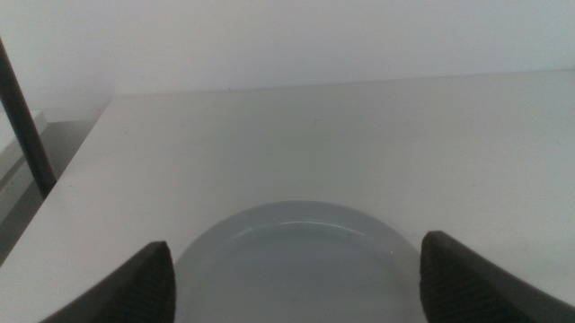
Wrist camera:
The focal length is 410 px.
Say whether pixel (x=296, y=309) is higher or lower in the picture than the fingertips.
In the picture, pixel (x=296, y=309) appears lower than the fingertips.

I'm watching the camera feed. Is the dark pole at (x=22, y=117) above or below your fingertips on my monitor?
In the frame, the dark pole at (x=22, y=117) is above the fingertips.

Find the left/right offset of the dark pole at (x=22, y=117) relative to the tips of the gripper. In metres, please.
My estimate is 0.260 metres left.

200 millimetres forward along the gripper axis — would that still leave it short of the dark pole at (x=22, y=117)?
Yes

